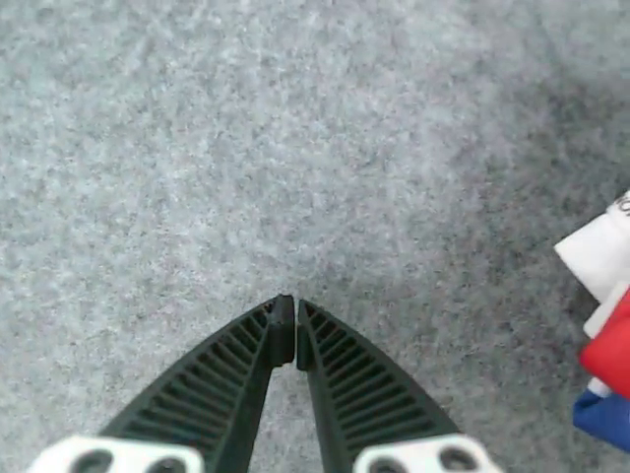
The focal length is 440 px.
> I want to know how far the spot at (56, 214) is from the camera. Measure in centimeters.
14.2
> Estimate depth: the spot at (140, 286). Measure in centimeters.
14.0
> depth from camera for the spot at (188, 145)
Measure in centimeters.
14.4
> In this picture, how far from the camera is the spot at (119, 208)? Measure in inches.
5.6
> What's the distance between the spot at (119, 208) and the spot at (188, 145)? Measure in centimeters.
3.0
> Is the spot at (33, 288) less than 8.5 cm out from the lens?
no
